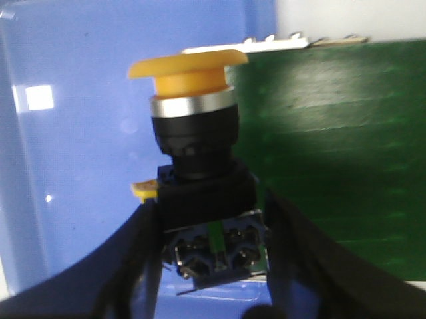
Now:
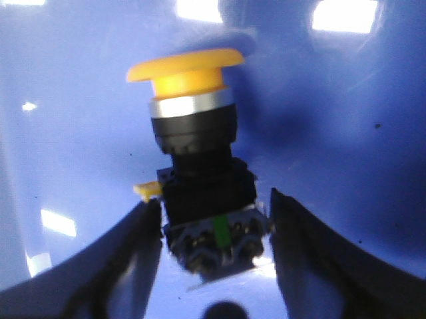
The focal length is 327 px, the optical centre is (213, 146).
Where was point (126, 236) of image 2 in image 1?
on the gripper
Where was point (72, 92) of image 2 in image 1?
[73, 131]
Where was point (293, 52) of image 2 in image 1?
hidden
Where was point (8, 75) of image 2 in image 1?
[42, 127]
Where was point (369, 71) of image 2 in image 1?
hidden
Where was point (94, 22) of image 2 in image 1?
[81, 97]
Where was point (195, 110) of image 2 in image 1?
moved
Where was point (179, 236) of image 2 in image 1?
moved
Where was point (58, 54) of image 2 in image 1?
[66, 114]
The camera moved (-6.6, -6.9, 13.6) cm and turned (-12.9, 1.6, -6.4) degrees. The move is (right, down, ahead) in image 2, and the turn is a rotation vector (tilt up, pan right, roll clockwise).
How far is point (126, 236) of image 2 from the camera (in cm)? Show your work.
Match in image 1: it moves with the camera, so can't triangulate
Estimated depth ~ 9.8 cm
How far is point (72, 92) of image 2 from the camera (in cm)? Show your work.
Match in image 1: (73, 131)
Lens distortion: small
Corrected for the turn = (73, 131) rotated by (12.9, -1.6, 6.4) degrees = (63, 37)
Parallax in y = 37 - 92 = -55 px
Pixels from centre = 37 - 146 = -109 px
Depth = (focal length * move down - pixels from centre * move ahead) / parallax = (327 * (-6.9) - (-109) * 13.6) / (-55) = (-2256.3 - (-1482.4)) / (-55) = -773.9 / (-55) = 14.1 cm
